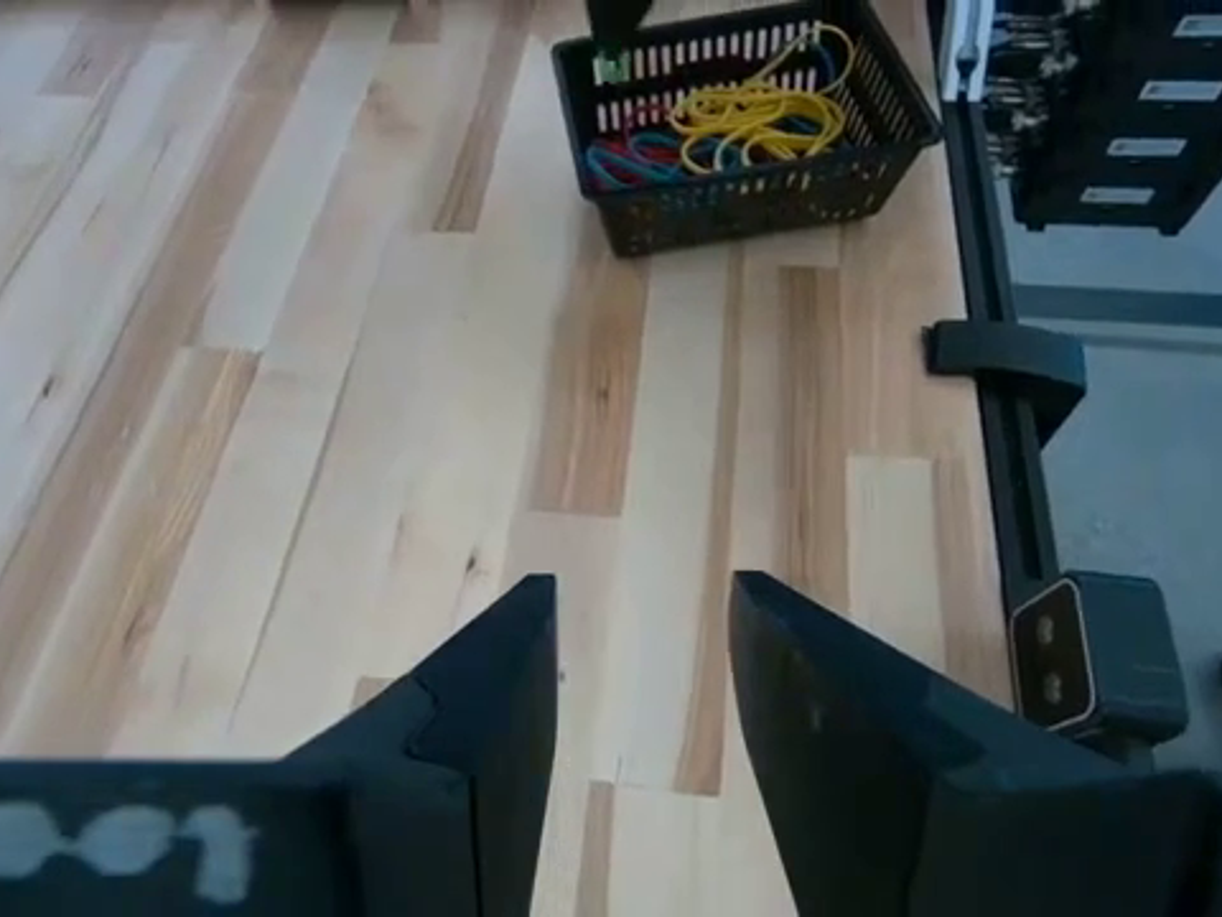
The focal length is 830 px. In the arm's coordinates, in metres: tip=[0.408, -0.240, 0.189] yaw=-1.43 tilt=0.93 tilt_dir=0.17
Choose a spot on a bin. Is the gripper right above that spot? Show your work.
Bin: pixel (749, 179)
Going straight down, the gripper lands at: (631, 843)
Gap right in the picture ≈ 0.060 m
Gap up in the picture ≈ 0.257 m
Picture right, in the arm's axes = (cos(yaw), sin(yaw)) = (cos(-1.43), sin(-1.43)) = (0.140, -0.990)
Picture up, in the arm's axes = (-sin(yaw), cos(yaw)) = (0.990, 0.140)
Move = gap right × picture right + gap up × picture up = 0.060 × (0.140, -0.990) + 0.257 × (0.990, 0.140) = (0.263, -0.023) m
Target = tip + move = (0.408, -0.240) + (0.263, -0.023) = (0.671, -0.263) m
Length of the move = √(0.263² + (-0.023)²) = 0.264 m
Lined up (within 0.02 m)? 0.264 ≥ 0.02, so no
